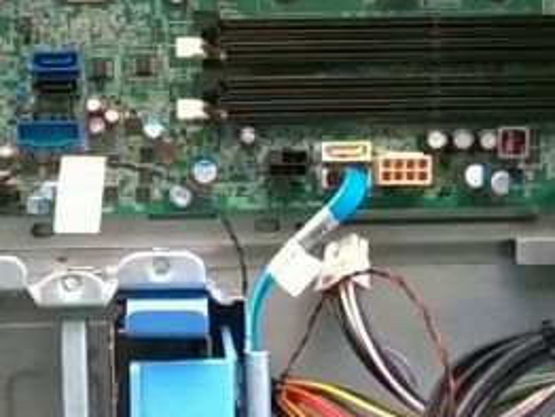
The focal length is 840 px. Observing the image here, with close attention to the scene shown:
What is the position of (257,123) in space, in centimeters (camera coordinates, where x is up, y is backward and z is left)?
(3.0, -30.6, 0.8)

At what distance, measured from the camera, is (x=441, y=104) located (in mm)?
309

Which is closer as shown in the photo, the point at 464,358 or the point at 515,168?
the point at 464,358

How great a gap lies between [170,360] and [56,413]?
0.17 metres

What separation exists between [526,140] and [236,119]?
0.10 metres

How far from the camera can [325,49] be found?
30.6 cm

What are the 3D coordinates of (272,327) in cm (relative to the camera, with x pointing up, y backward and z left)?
(-4.5, -31.5, 0.2)

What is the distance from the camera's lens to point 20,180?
29.6cm

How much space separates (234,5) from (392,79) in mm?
62

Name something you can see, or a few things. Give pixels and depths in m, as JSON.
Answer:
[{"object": "disk", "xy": [183, 394], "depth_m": 0.164}]

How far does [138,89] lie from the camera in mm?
302

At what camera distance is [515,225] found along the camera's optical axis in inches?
12.90

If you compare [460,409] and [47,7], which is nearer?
[460,409]

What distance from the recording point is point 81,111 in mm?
299

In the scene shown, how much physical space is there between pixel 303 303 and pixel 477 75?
102 mm

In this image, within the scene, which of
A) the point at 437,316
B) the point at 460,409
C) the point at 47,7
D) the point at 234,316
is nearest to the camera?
the point at 234,316

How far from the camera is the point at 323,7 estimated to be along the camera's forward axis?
0.31m

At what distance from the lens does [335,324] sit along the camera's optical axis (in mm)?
318
